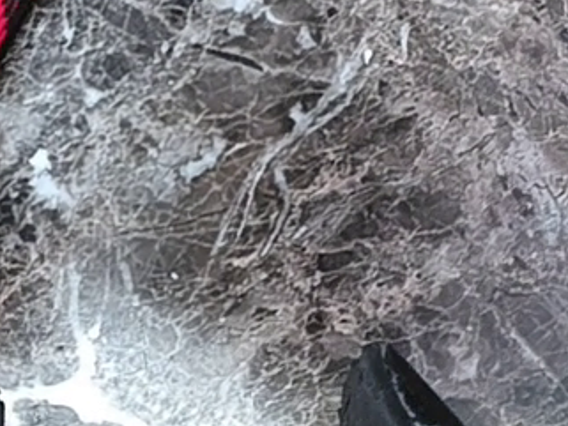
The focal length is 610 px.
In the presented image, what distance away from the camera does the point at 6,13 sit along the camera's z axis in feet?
0.51

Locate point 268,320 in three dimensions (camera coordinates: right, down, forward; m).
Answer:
(-0.004, 0.032, 0.181)

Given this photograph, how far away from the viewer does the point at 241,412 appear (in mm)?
184

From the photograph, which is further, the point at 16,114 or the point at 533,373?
the point at 533,373

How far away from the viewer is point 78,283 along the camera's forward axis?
17.4 centimetres

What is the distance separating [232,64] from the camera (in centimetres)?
17.3

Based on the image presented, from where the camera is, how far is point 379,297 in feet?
0.61

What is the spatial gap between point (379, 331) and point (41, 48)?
0.442 ft

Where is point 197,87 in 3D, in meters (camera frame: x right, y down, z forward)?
(-0.025, -0.037, 0.172)

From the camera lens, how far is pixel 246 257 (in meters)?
0.18

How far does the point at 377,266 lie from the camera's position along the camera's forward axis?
7.23 inches

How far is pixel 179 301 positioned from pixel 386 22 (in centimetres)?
10.5

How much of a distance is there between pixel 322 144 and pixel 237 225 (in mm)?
34

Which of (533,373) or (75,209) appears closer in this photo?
(75,209)

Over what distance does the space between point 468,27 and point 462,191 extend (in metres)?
0.05

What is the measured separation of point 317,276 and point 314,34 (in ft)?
0.24

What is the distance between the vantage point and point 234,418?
0.18m

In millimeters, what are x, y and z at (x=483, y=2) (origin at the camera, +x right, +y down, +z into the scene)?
(66, -65, 179)

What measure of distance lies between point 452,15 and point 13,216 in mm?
149

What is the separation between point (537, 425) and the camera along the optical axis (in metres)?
0.20
